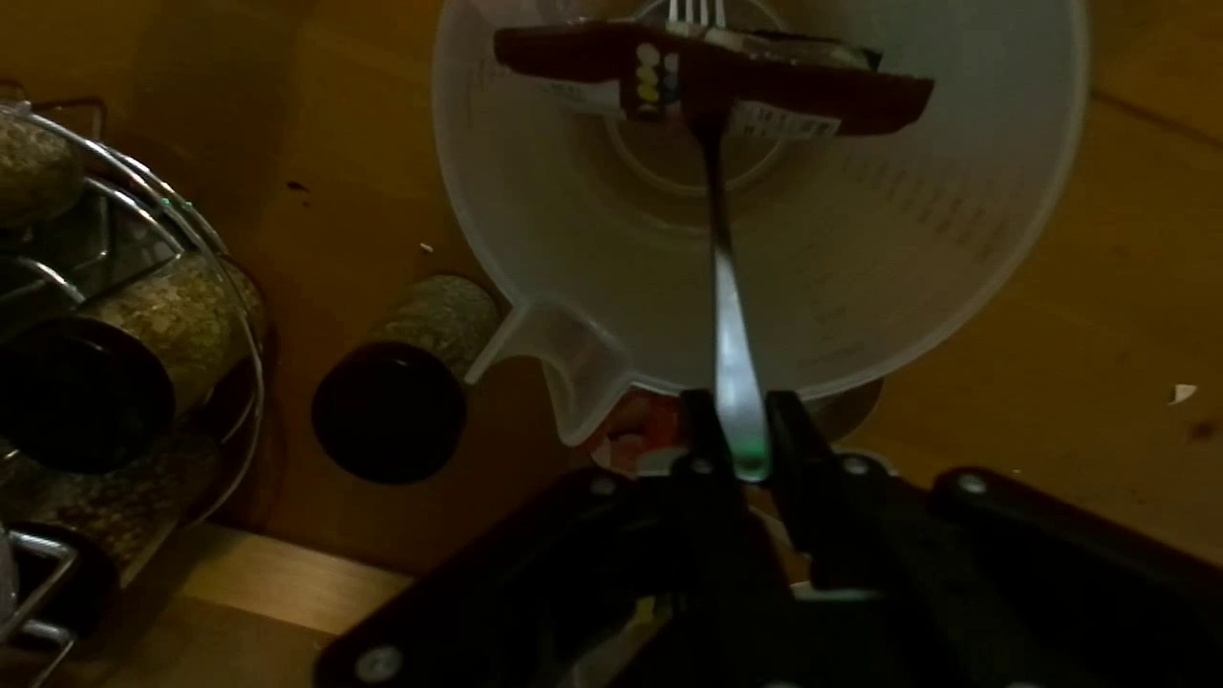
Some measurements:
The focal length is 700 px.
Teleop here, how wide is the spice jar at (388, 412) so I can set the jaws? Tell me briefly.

The spice jar at (388, 412) has a width of 4 cm.

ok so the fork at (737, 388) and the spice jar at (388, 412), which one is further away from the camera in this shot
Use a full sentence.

Of the fork at (737, 388) and the spice jar at (388, 412), the one with the larger depth is the spice jar.

